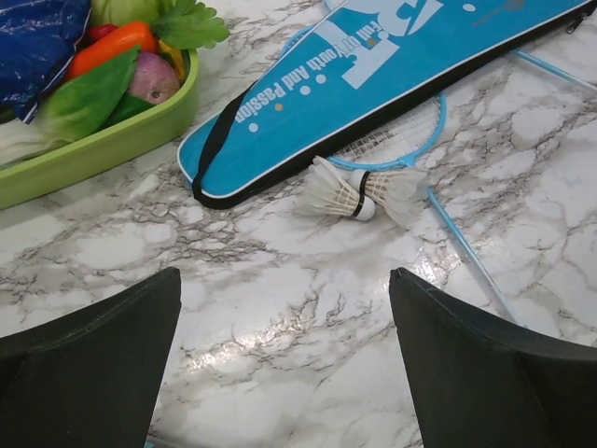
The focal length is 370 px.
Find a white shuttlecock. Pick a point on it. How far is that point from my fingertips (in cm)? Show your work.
Where the fingertips would meet: at (285, 274), depth ≈ 14.9 cm
White shuttlecock: at (396, 189), depth ≈ 36.4 cm
Forward = object depth − fingertip depth = 36.4 − 14.9 = 21.5 cm
Right of the fingertips ≈ 10.2 cm
Down from the fingertips ≈ -5.8 cm
Straight-line distance = √(forward² + right² + down²) = √(21.5² + 10.2² + (-5.8)²) = 24.5 cm
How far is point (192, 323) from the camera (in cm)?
37.6
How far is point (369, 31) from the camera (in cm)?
46.1
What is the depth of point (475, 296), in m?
0.373
